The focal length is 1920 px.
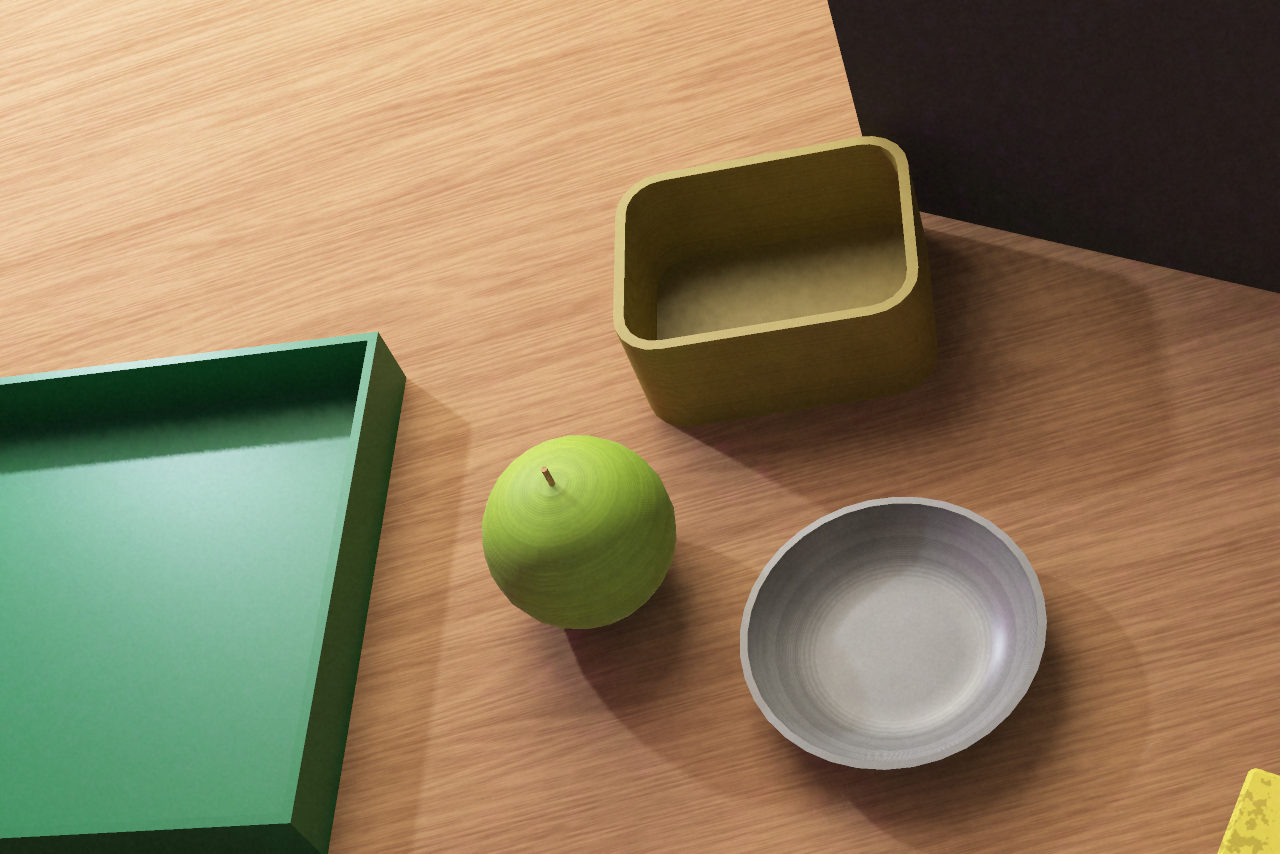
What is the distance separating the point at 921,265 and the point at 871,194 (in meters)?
0.064

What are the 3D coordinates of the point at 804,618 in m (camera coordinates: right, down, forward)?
(0.063, 0.074, 0.741)

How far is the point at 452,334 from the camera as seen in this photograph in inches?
34.78

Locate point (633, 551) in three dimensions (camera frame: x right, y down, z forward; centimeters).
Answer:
(-0.2, 4.7, 72.6)

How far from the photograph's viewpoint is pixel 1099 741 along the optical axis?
687mm

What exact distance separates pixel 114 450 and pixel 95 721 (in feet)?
0.469

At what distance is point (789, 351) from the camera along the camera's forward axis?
773 millimetres

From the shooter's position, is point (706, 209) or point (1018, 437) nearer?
point (1018, 437)

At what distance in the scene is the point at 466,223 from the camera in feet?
3.025

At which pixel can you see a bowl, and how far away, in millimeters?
[893,633], 730 millimeters

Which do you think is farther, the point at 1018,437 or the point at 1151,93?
the point at 1018,437

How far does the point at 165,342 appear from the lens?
931mm

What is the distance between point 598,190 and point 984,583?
293 millimetres

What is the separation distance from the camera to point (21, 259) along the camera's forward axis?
0.995 metres

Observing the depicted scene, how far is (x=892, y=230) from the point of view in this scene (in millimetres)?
844

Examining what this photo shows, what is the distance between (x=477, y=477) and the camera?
83.2 centimetres

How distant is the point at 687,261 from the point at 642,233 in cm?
3.4

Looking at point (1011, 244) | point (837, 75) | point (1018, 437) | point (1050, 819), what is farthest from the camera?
point (837, 75)
